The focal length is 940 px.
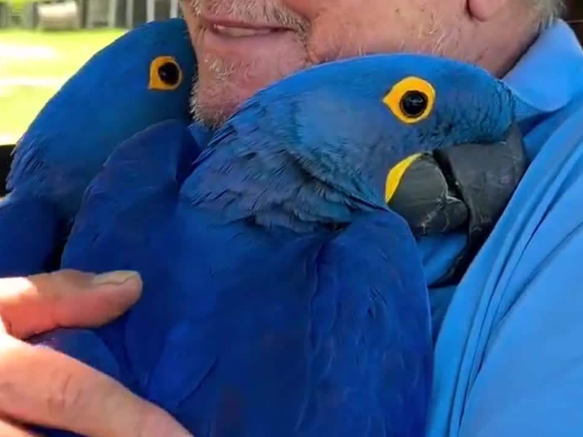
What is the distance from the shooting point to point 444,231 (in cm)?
69

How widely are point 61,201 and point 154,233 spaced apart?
0.18 metres

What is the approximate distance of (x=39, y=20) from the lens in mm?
1881

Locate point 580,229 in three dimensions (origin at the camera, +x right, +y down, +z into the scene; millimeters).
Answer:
(196, 8, 632)

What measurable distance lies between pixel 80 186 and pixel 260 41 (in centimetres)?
19

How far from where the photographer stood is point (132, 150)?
0.68 meters

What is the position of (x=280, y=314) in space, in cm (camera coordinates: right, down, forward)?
(-1, 6, 57)

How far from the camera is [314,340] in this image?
56 cm

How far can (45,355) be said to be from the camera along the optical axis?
0.59 meters

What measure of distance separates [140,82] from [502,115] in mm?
345

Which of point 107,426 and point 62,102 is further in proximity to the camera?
point 62,102

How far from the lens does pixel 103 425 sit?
0.56 meters

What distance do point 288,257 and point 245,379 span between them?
0.09m

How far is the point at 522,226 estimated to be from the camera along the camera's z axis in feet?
2.20

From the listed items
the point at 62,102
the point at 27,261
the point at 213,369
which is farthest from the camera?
the point at 62,102

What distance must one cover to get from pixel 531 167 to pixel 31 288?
37cm

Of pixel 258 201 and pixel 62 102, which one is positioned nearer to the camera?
pixel 258 201

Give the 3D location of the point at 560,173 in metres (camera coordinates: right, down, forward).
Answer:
(0.20, -0.03, 0.68)

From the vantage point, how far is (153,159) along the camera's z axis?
2.22ft

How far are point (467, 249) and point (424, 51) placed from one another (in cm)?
20

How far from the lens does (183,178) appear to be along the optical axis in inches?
27.1

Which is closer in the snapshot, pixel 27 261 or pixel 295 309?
pixel 295 309

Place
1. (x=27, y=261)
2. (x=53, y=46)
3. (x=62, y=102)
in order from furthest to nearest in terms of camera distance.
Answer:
(x=53, y=46), (x=62, y=102), (x=27, y=261)
